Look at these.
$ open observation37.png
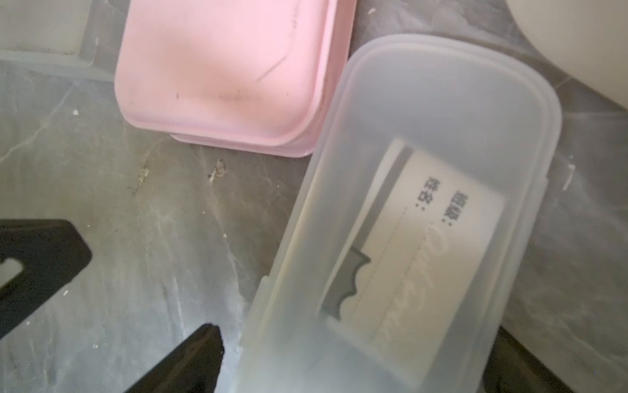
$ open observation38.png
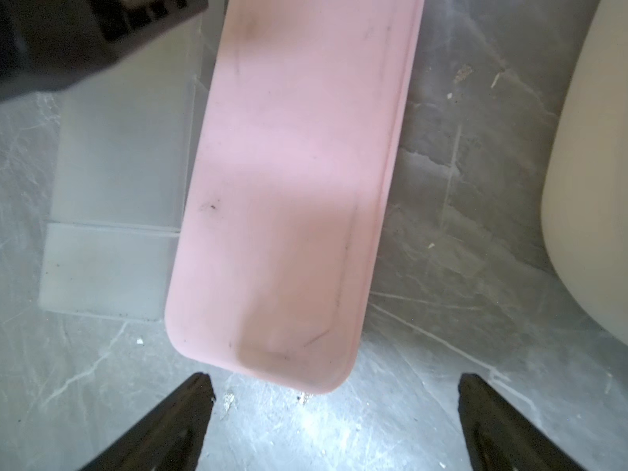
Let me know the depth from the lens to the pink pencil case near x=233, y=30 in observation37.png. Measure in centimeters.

10.4

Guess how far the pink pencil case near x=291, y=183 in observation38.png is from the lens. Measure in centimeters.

11.7

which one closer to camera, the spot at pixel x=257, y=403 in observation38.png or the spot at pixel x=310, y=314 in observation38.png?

spot at pixel x=310, y=314 in observation38.png

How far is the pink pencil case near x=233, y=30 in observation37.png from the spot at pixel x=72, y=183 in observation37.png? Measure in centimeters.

13.3

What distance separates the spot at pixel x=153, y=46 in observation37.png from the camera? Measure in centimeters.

11.6

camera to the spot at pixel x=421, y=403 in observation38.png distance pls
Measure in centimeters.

13.1

